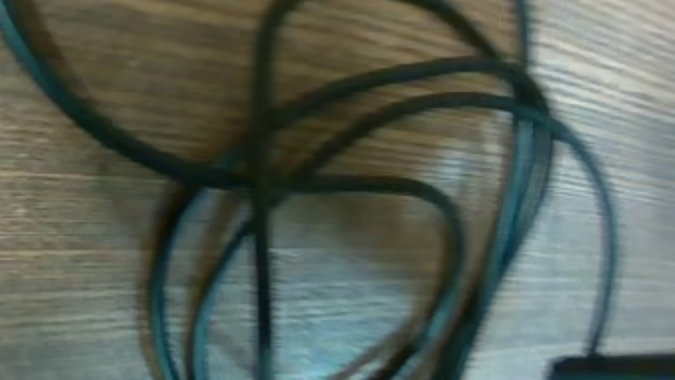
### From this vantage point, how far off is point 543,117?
Relative to the camera, point 543,117 sits at a depth of 19.7 cm.

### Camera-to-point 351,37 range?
Along the camera's viewing axis, point 351,37 is 14.8 cm out.

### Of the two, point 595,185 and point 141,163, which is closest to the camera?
Of point 595,185 and point 141,163, the shallower in depth is point 141,163.

